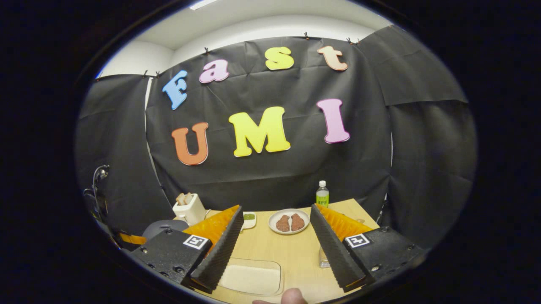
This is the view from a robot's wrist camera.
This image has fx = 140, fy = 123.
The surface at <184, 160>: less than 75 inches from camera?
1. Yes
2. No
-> 1
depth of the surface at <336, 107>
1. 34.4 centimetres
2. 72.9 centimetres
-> 2
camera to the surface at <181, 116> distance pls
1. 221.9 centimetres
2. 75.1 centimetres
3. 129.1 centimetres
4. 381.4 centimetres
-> 2
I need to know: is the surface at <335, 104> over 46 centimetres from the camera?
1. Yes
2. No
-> 1
